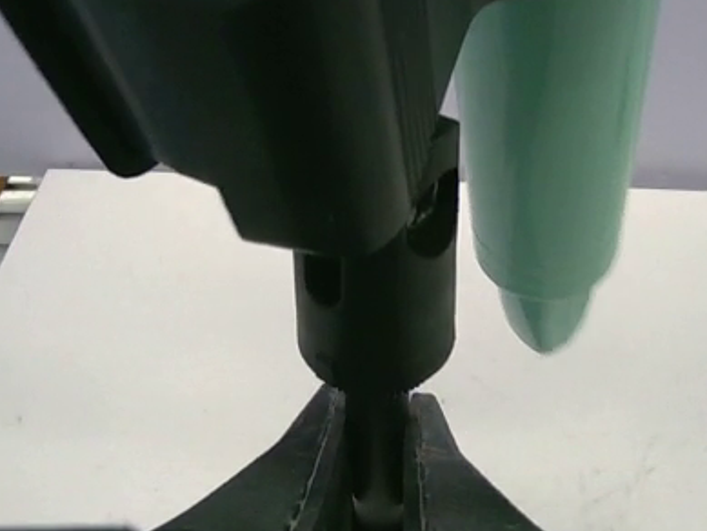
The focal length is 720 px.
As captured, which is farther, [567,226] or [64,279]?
[64,279]

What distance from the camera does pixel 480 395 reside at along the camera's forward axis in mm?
352

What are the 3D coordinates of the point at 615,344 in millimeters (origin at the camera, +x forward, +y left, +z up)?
(376, -142, -43)

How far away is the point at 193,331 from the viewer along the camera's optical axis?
1.258ft

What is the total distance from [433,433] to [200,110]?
6.8cm

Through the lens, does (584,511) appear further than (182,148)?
Yes

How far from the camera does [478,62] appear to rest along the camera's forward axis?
117 millimetres

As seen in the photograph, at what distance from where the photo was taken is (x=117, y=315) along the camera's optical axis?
392 mm

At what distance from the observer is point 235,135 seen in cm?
6.5

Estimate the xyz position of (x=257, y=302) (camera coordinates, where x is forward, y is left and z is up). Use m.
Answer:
(0.399, 0.053, -0.021)

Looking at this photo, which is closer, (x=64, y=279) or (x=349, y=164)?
(x=349, y=164)

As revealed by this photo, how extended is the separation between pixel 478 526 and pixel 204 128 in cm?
5.0

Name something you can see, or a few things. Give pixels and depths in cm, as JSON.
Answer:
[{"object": "clip", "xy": [317, 42], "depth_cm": 5.8}, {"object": "green microphone", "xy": [562, 151], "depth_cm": 12.6}]

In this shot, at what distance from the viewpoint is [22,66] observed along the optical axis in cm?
44.8

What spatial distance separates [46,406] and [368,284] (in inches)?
11.81

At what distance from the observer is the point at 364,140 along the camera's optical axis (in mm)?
66

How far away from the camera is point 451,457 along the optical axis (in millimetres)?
102

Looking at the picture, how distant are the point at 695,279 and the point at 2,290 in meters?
0.396
